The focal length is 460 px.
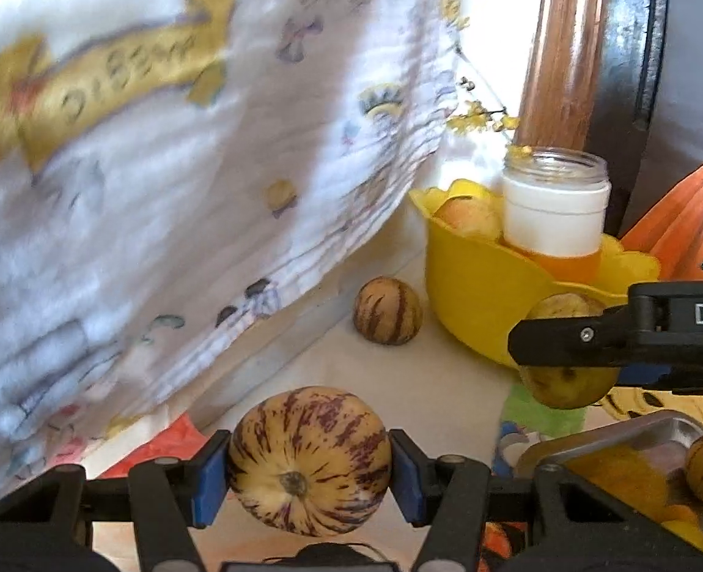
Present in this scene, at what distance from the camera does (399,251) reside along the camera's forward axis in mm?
399

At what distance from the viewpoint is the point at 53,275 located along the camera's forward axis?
74 mm

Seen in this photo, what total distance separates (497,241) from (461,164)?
191 mm

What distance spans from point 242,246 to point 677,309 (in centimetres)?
15.8

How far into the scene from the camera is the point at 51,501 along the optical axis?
7.0 cm

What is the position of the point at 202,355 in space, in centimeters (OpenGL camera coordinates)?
(-5.8, -2.6, -16.7)

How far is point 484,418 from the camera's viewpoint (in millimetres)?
281

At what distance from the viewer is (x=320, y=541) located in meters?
0.180

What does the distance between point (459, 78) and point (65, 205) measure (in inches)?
12.40

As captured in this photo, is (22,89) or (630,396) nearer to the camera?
(22,89)

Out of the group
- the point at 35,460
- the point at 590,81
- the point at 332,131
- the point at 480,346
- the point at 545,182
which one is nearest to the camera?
the point at 35,460

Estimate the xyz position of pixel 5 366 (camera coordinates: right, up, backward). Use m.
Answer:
(-0.067, -0.014, -0.068)

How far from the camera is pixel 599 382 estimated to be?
16.4 cm

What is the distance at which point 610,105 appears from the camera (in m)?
0.557

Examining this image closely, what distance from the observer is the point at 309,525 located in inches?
4.51

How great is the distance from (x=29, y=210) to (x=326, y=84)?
0.521 feet

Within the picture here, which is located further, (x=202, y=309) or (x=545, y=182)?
(x=545, y=182)
